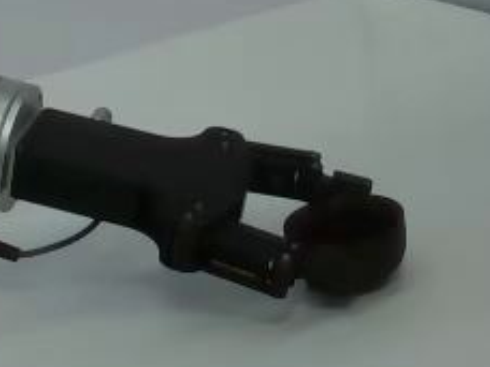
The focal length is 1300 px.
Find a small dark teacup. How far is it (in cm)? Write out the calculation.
Location: (357, 245)
Edges: (293, 246), (405, 246)
Size in the image = 405 - 293 = 112 px
Actual size ~ 4.7 cm
Depth = focal length * actual size / size in the image = 1300 * 4.7 / 112 = 54.6 cm
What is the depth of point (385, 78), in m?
0.81
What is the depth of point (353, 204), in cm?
55.5
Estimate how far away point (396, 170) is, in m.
0.67
